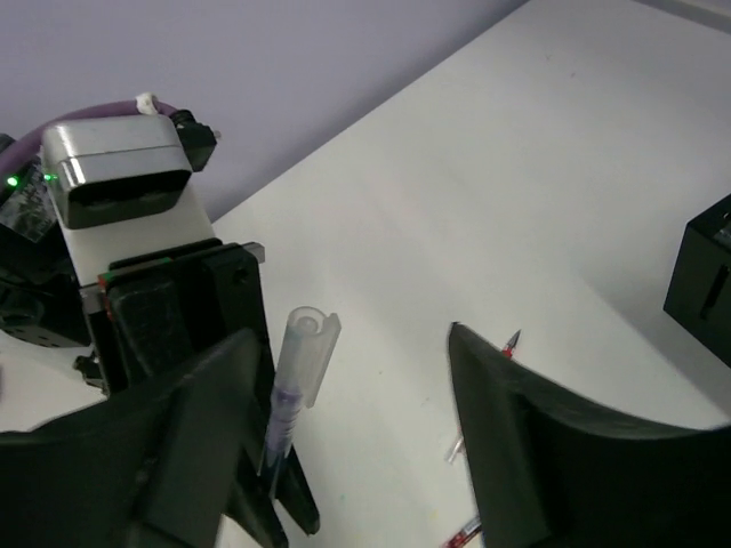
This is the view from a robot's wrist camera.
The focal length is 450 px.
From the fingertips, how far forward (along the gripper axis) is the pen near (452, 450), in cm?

5.5 cm.

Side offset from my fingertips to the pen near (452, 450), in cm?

8.0 cm to the right.

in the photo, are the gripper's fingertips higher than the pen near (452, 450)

Yes.

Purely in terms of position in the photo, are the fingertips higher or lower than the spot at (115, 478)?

Higher.

